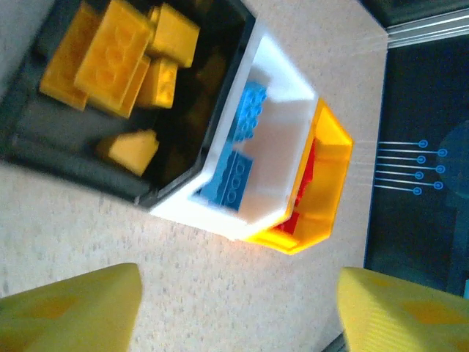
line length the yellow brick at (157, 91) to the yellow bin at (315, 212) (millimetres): 272
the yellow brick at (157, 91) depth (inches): 8.7
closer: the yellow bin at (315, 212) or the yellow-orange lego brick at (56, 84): yellow-orange lego brick
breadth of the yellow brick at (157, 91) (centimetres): 2.5
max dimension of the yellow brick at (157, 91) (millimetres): 38
